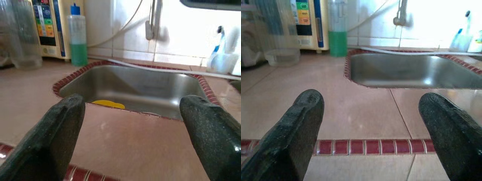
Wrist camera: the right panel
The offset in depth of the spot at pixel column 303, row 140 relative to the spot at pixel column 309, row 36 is -409 mm.
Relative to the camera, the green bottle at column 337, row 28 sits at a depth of 468 mm.
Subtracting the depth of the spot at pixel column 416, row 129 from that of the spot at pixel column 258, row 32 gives 151 mm.
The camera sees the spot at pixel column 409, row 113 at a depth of 250 mm.
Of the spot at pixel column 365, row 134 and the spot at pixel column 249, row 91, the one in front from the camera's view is the spot at pixel column 365, row 134.
